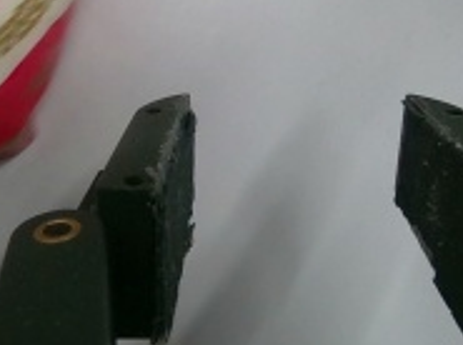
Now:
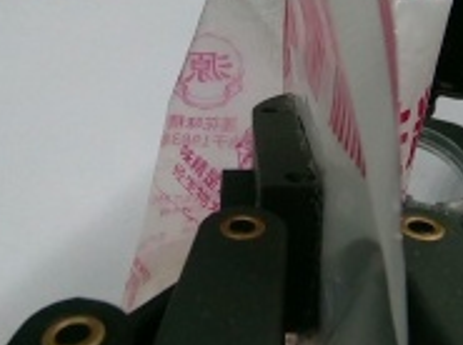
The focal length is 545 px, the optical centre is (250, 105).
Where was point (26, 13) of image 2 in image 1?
out of view
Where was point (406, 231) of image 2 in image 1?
on the gripper
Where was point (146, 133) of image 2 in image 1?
out of view
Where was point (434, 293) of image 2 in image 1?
on the gripper
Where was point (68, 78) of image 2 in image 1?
out of view
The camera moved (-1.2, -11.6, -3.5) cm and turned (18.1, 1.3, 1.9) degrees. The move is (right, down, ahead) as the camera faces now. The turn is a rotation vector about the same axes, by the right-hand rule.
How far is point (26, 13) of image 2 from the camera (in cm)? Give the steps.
In image 1: out of view, so can't triangulate
Estimated depth ≈ 46.5 cm
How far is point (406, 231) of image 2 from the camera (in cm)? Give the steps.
In image 1: it moves with the camera, so can't triangulate
Estimated depth ≈ 7.3 cm
